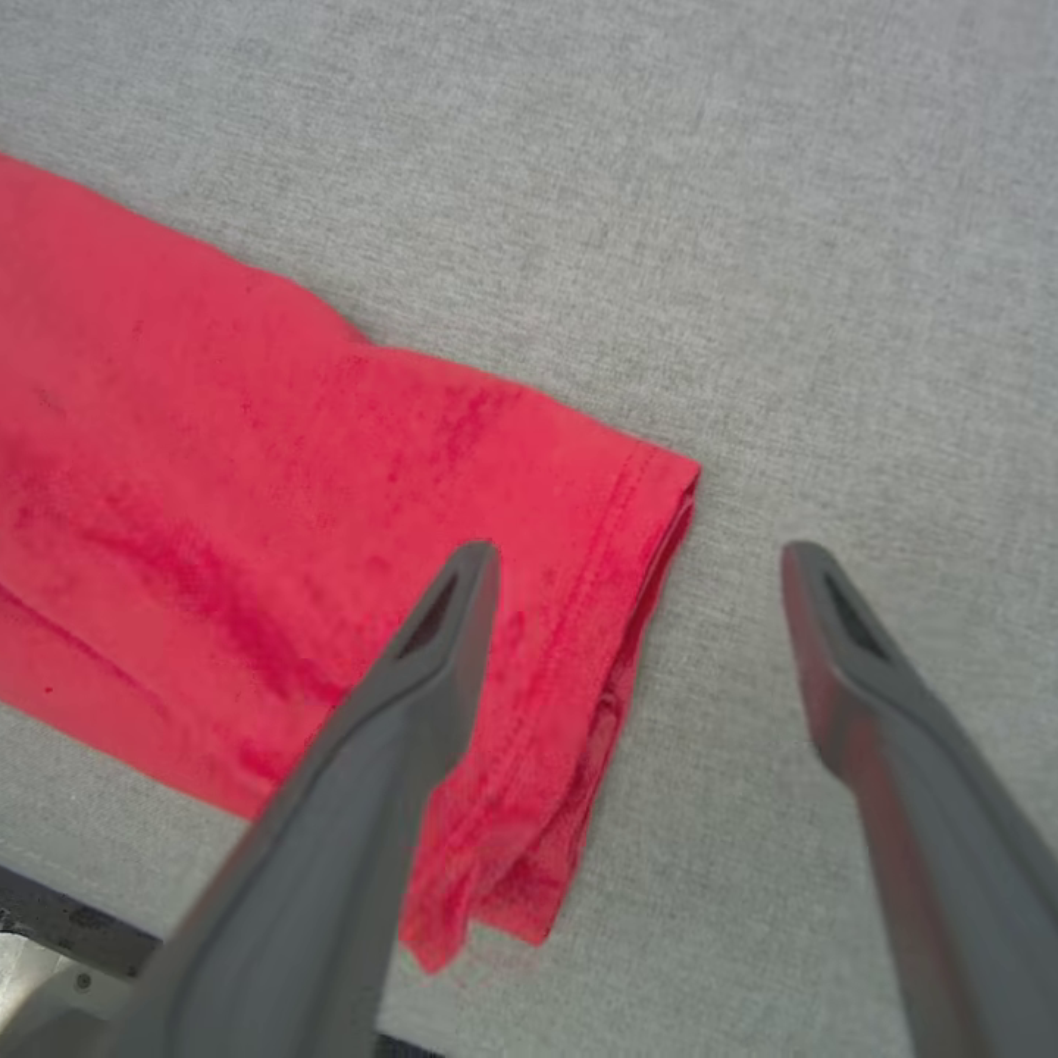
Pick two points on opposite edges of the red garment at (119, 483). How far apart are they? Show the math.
Physical size ~ 13.6 cm
Opposite edges: (19, 706), (222, 255)
Apparent size = sqrt((222 - 19)**2 + (706 - 255)**2) = 495 px
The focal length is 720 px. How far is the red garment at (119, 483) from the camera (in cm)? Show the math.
Distance = focal length * physical size / apparent size = 720 * 13.6 / 495 = 19.8 cm
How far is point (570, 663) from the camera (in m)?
0.18
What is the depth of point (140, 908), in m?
0.20
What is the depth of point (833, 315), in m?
0.19
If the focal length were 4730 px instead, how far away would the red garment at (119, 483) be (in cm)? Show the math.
Distance = focal length * physical size / apparent size = 4730 * 13.6 / 495 = 130.0 cm
